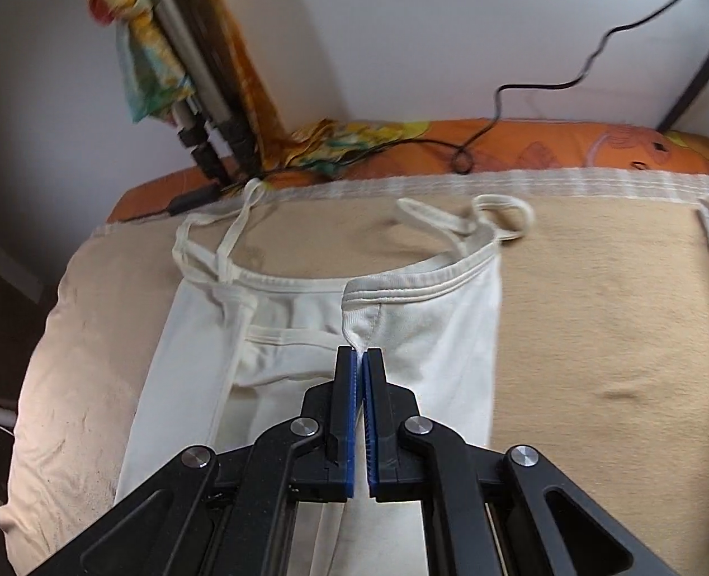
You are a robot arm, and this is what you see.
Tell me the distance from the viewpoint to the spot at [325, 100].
29.6 cm
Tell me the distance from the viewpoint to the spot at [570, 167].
21.9 cm
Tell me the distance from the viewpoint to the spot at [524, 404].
15.2 cm
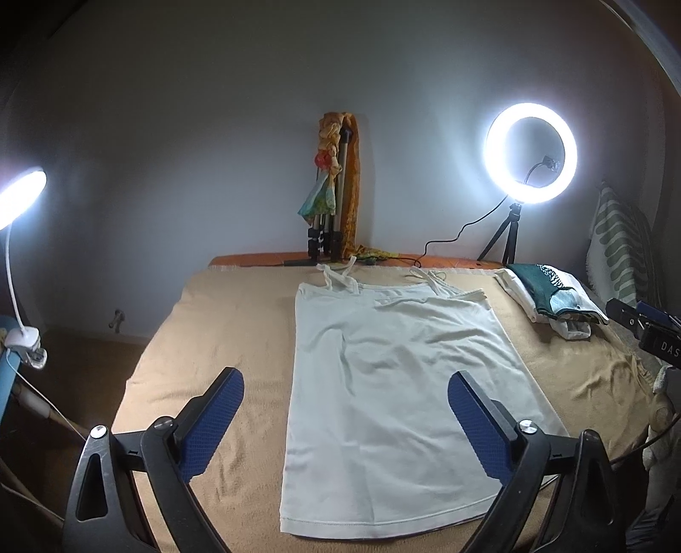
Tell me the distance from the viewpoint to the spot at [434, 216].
61.6 cm
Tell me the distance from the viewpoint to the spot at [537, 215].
62.7 cm
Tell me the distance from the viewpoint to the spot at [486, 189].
57.4 cm
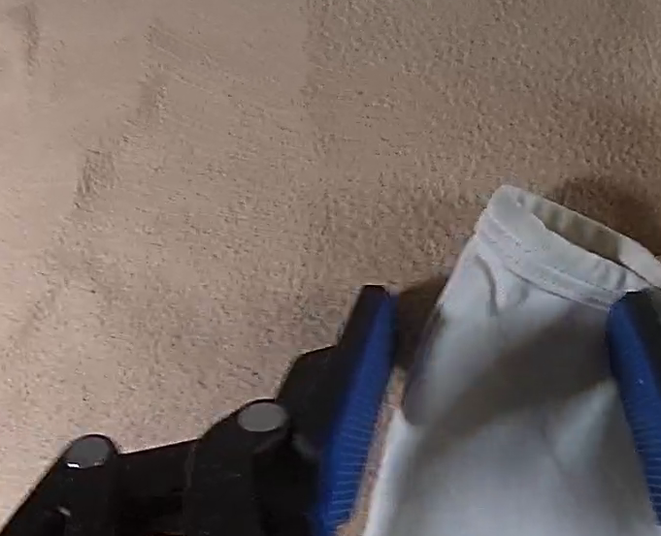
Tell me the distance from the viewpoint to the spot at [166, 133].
15.8 cm
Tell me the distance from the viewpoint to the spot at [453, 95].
13.7 cm
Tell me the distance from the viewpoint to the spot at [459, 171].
13.2 cm
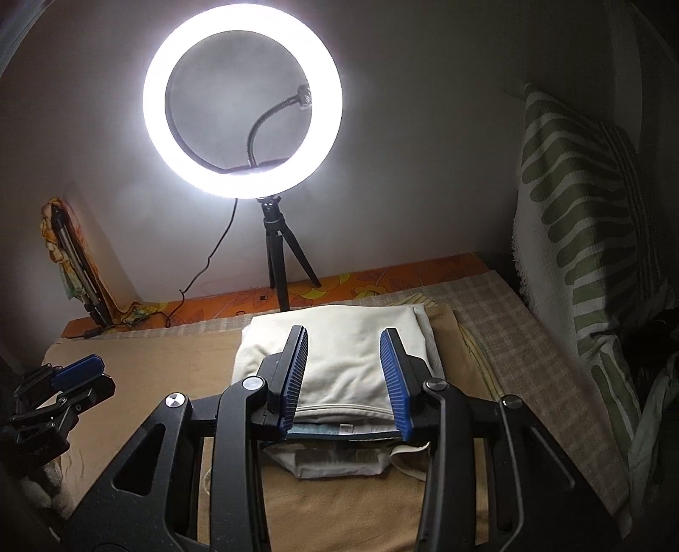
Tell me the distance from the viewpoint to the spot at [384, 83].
33.0 cm
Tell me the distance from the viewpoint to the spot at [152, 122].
23.3 cm
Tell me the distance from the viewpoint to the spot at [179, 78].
22.8 cm
